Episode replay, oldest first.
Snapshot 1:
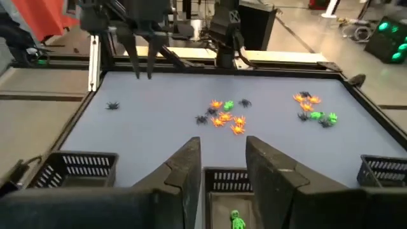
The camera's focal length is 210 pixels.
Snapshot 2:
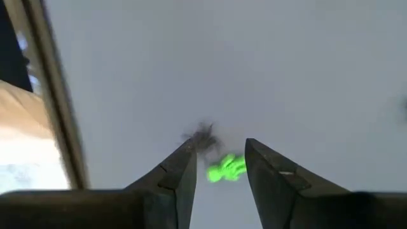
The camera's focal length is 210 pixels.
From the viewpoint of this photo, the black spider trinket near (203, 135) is 16.9 centimetres away.
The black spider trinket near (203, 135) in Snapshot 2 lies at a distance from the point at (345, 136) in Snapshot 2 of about 11.9 centimetres.
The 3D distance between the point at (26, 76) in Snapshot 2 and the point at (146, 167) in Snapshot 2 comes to 11.3 centimetres.
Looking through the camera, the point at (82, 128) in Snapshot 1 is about 43.8 centimetres away.
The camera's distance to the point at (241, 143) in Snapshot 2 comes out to 17.1 centimetres.
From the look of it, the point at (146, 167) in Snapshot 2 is 17.4 centimetres from the camera.
